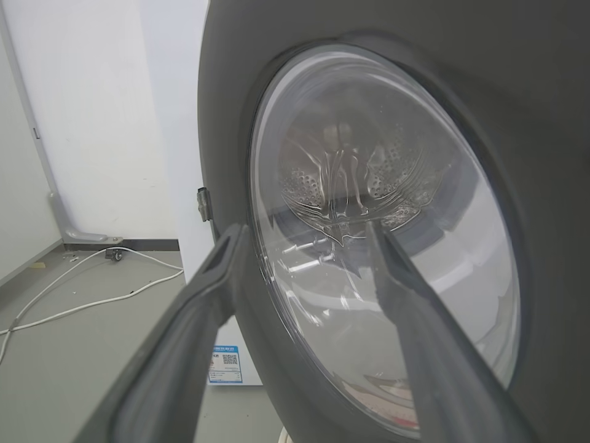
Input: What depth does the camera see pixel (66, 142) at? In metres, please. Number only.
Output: 1.022
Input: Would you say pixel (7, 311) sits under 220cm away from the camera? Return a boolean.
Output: True
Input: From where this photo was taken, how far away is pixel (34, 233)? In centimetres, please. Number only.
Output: 103.0
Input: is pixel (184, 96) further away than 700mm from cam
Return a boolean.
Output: False
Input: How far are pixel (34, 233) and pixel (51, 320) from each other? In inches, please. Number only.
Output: 13.2
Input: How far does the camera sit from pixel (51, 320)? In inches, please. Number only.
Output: 34.6
